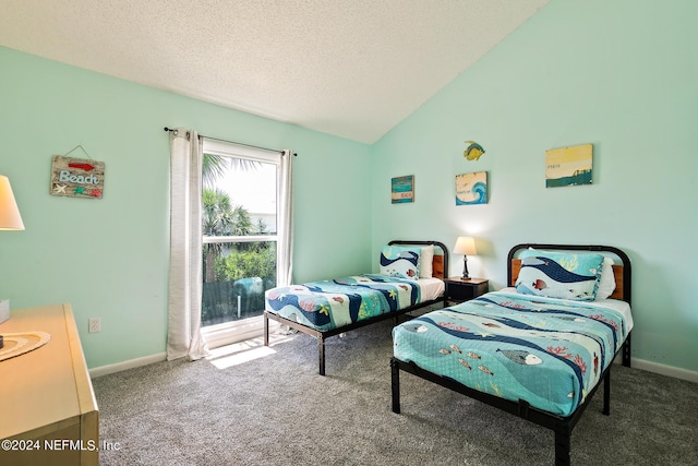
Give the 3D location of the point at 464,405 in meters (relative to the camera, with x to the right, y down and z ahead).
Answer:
(0.76, 1.14, 2.16)

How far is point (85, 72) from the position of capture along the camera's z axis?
2.53 m

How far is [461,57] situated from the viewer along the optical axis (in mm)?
3490

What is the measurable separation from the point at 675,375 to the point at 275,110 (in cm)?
427

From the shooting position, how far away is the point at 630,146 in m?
2.72

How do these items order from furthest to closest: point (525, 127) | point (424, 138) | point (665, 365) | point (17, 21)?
point (424, 138)
point (525, 127)
point (665, 365)
point (17, 21)

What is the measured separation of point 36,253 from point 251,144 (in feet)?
6.53

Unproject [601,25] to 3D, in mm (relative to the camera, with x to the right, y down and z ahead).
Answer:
(2210, -1814, 2844)

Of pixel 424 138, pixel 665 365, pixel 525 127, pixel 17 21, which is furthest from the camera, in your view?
pixel 424 138

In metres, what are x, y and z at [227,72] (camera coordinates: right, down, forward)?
(-1.07, -1.41, 2.85)

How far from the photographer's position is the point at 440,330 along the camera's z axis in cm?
195

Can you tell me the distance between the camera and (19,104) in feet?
7.48

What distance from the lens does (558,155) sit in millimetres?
3062

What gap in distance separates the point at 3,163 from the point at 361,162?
11.7ft

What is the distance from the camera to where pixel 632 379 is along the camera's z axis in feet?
8.29

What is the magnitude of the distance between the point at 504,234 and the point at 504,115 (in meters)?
1.26

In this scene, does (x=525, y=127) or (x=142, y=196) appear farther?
(x=525, y=127)

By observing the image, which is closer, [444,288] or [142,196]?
[142,196]

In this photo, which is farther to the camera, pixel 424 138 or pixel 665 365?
pixel 424 138

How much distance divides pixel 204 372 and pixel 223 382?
277 millimetres

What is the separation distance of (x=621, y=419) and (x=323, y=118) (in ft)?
12.1

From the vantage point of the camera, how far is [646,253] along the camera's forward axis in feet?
8.78

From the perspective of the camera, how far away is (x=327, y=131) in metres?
4.17
